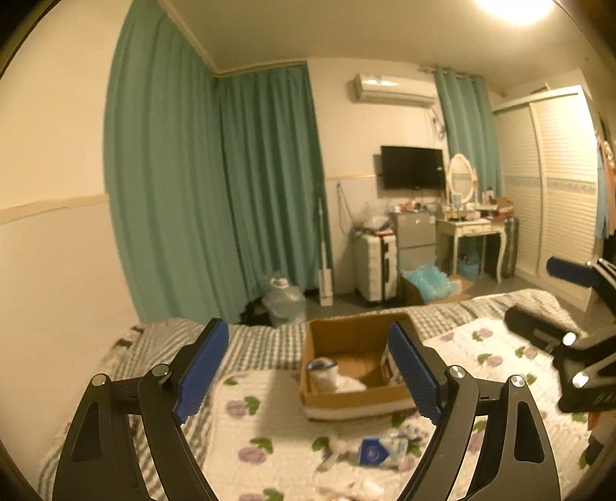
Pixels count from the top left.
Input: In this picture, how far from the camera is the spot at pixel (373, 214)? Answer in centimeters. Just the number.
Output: 201.2
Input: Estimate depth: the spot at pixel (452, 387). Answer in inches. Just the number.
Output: 2.5
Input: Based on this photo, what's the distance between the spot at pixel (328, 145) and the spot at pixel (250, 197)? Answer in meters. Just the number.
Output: 0.879
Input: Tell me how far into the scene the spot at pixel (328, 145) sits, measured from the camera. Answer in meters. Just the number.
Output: 2.045
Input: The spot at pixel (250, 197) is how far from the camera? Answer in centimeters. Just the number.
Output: 214.2
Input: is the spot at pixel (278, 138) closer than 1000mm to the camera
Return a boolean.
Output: false
